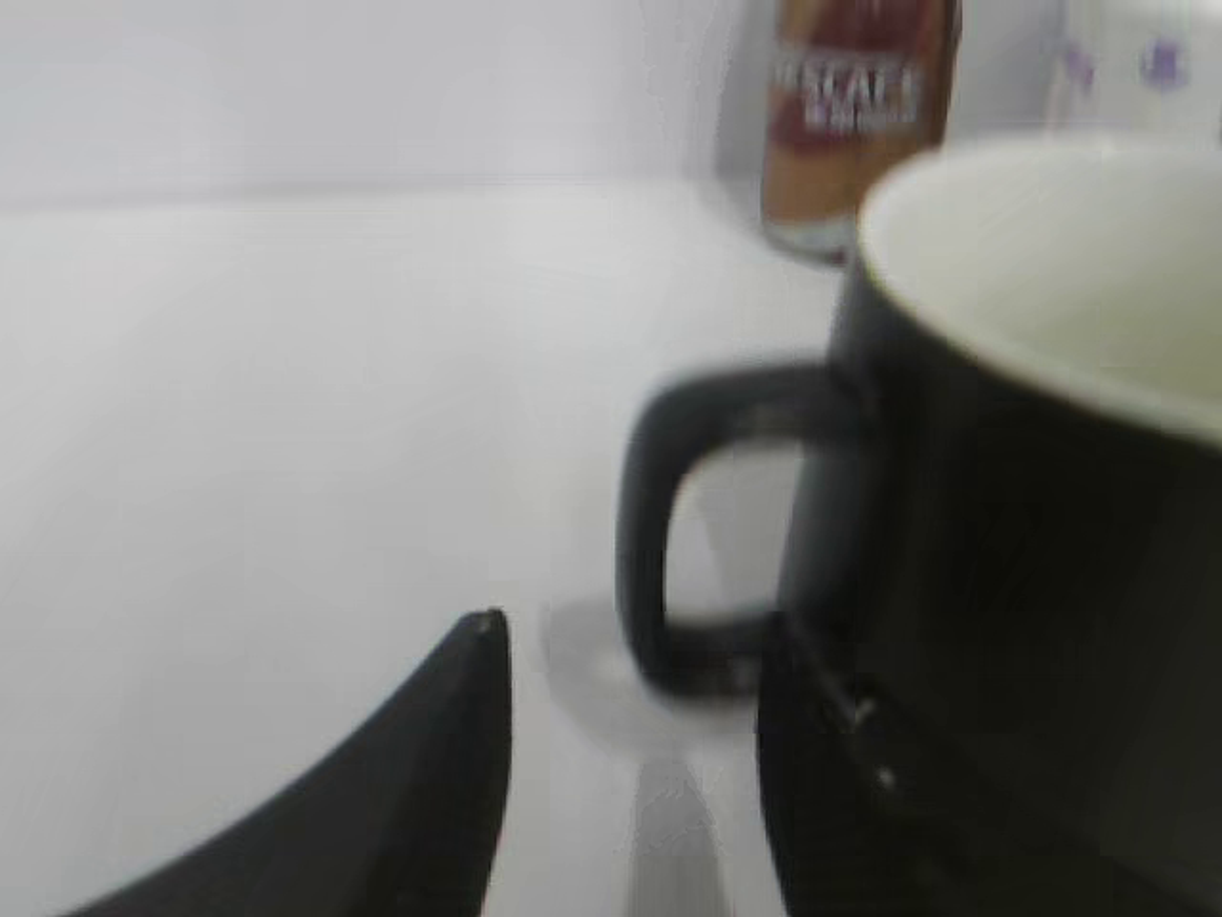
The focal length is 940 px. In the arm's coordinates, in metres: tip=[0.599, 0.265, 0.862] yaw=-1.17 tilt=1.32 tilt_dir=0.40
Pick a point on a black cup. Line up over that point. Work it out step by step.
Black cup: pixel (1030, 497)
Going straight down, the gripper lands at: (626, 868)
Offset right in the picture ≈ 0.042 m
Offset up in the picture ≈ 0.002 m
Picture right, in the arm's axes = (cos(yaw), sin(yaw)) = (cos(-1.17), sin(-1.17)) = (0.390, -0.921)
Picture up, in the arm's axes = (-sin(yaw), cos(yaw)) = (0.921, 0.390)
Move = offset right × picture right + offset up × picture up = 0.042 × (0.390, -0.921) + 0.002 × (0.921, 0.390) = (0.018, -0.038) m
Target = tip + move = (0.599, 0.265) + (0.018, -0.038) = (0.617, 0.227) m
Length of the move = √(0.018² + (-0.038)²) = 0.042 m
Already lined up (within 0.02 m)? 0.042 ≥ 0.02, so no
